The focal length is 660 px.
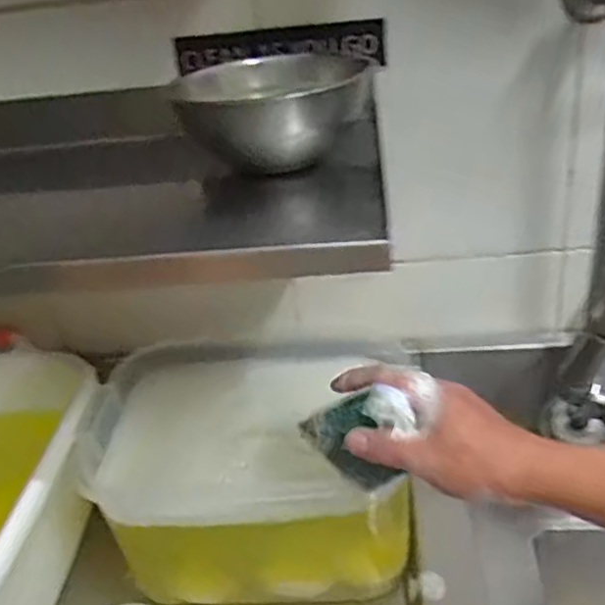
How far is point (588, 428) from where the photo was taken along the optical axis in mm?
649

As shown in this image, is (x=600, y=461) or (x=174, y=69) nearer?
(x=600, y=461)

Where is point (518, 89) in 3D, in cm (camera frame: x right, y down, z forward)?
(21.3, -21.0, 65.8)

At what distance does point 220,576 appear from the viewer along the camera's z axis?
0.667m

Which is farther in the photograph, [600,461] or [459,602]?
[459,602]

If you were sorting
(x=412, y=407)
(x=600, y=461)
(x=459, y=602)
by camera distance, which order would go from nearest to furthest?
(x=600, y=461) < (x=412, y=407) < (x=459, y=602)

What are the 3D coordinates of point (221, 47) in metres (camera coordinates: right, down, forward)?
(-0.079, -0.247, 0.644)

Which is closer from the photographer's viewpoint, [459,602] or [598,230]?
[598,230]

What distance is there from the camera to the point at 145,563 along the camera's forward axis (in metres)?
0.661

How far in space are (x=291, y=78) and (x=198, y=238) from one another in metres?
0.163

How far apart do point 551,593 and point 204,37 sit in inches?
32.95

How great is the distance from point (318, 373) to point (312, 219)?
0.238 m

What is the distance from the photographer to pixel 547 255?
733 millimetres

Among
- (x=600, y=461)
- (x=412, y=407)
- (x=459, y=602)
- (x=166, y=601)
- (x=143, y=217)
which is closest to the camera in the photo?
(x=600, y=461)

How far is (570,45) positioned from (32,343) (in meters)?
0.663

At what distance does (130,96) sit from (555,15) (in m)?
0.401

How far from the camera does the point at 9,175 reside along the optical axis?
0.724 metres

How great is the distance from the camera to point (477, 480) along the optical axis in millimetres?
448

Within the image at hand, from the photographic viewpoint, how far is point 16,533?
1.816 feet

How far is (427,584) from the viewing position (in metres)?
0.641

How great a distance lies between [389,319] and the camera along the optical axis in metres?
0.787

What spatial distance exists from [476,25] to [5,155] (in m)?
0.501

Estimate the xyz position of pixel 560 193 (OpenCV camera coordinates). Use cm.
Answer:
(28.4, -12.0, 73.5)
